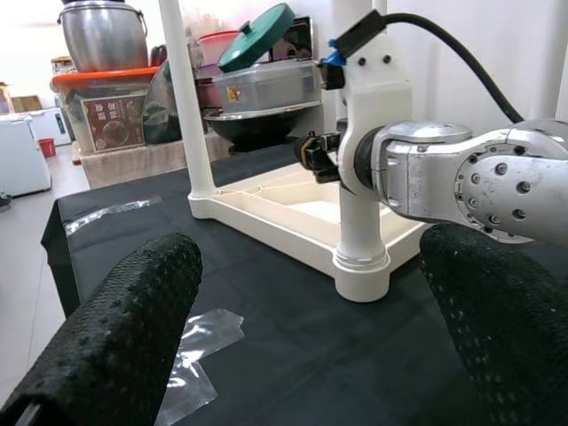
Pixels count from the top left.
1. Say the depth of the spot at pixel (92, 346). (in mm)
around 61 millimetres
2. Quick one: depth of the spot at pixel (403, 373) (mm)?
around 253 millimetres
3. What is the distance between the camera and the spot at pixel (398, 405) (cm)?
around 23.0 centimetres
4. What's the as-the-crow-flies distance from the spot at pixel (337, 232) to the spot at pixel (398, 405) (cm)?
around 18.3 centimetres
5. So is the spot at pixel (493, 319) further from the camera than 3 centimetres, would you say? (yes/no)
yes
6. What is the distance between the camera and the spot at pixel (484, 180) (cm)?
around 18.0 centimetres
